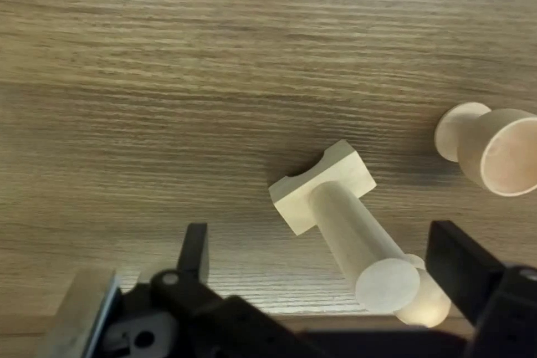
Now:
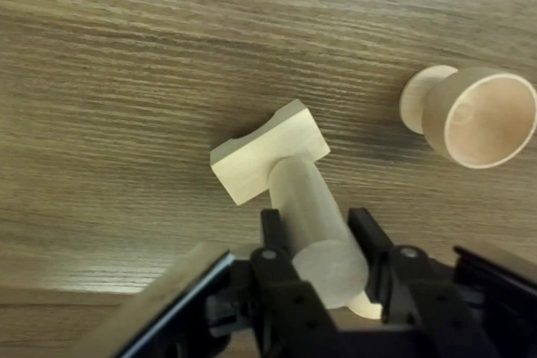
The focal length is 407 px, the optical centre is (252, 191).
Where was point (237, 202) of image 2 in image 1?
[296, 231]
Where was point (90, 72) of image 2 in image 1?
[167, 130]
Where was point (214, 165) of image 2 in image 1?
[277, 202]
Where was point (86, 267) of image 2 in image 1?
hidden
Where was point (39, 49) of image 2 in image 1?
[124, 114]
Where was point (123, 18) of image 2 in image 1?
[194, 84]
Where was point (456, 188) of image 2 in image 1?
[488, 206]
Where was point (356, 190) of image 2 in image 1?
[398, 214]
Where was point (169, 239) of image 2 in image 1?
[234, 266]
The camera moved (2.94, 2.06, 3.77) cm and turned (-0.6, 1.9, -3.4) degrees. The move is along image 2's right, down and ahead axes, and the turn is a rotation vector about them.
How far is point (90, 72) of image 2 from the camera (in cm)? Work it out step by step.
Match in image 1: (167, 130)
Lens distortion: small
Corrected for the turn = (167, 130) rotated by (0.6, -1.9, 3.4) degrees = (157, 120)
Disparity in x = 157 - 90 = 67 px
Pixels from centre = 157 - 252 = -95 px
Depth = (focal length · move right - pixels from centre · move ahead) / disparity = (407 · 2.94 - (-95) · 3.77) / 67 = (1196.58 - (-358.15)) / 67 = 1554.73 / 67 = 23.2 cm
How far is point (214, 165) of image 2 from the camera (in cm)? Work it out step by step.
Match in image 1: (277, 202)
Lens distortion: small
Corrected for the turn = (277, 202) rotated by (0.6, -1.9, 3.4) degrees = (263, 199)
Disparity in x = 263 - 214 = 49 px
Pixels from centre = 263 - 252 = 11 px
Depth = (focal length · move right - pixels from centre · move ahead) / disparity = (407 · 2.94 - 11 · 3.77) / 49 = (1196.58 - 41.47) / 49 = 1155.11 / 49 = 23.6 cm
